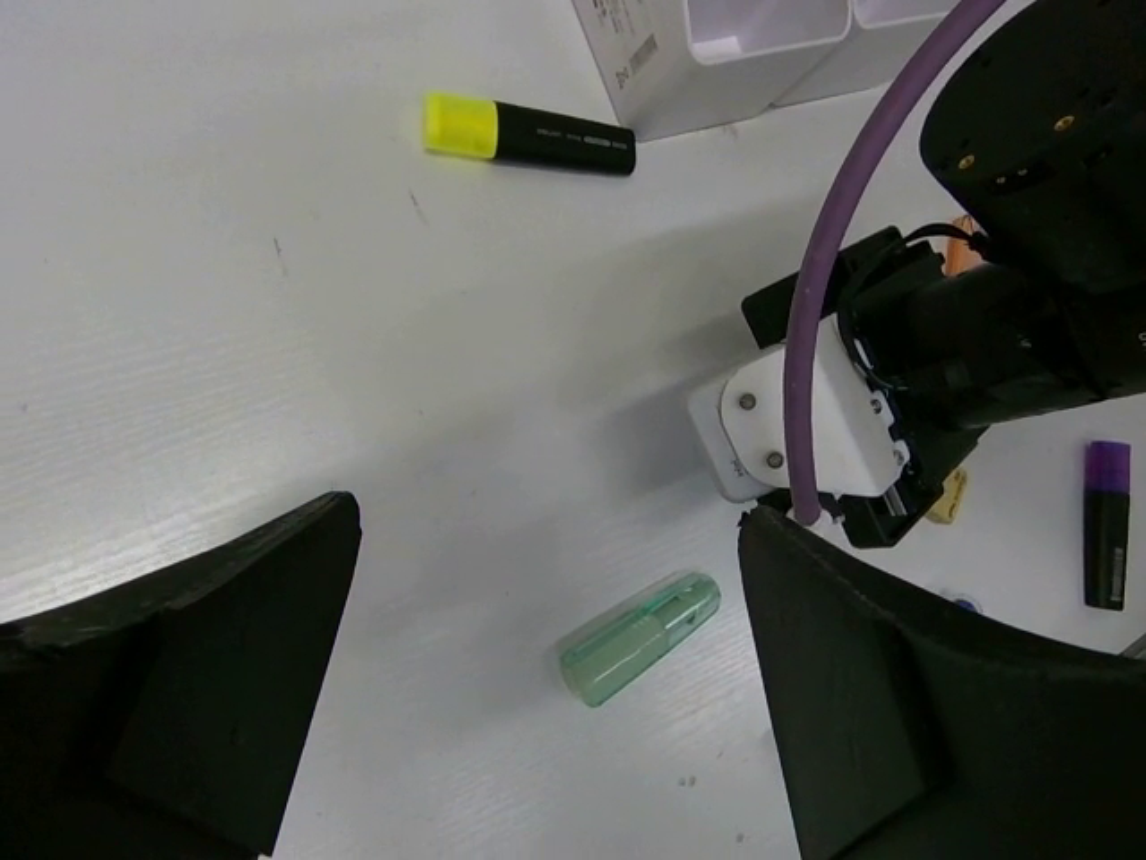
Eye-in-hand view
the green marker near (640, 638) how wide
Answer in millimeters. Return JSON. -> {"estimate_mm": 30}
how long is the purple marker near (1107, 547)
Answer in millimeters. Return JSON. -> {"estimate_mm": 104}
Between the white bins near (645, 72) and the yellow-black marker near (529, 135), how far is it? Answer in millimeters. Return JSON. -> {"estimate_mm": 62}
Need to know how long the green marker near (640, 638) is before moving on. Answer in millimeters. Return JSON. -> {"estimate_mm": 88}
